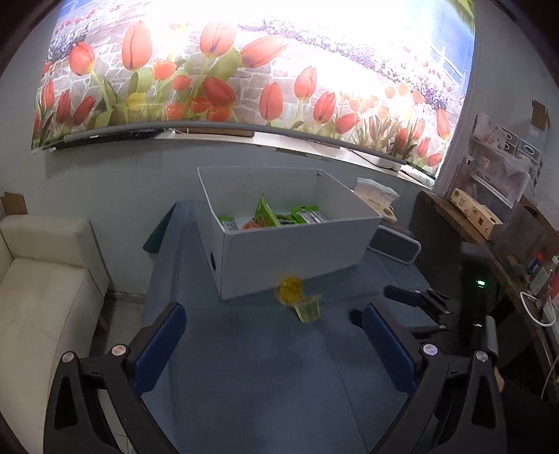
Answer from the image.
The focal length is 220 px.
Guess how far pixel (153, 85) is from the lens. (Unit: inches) 13.3 inches or so.
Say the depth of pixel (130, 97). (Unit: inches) About 13.1 inches from the camera.
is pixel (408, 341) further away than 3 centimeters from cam Yes.
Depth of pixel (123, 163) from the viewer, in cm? Roughly 46.9 centimeters from the viewpoint.
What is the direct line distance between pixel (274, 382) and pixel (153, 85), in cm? About 61.2 centimeters apart.
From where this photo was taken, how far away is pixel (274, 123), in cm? Estimated at 48.6 centimeters.
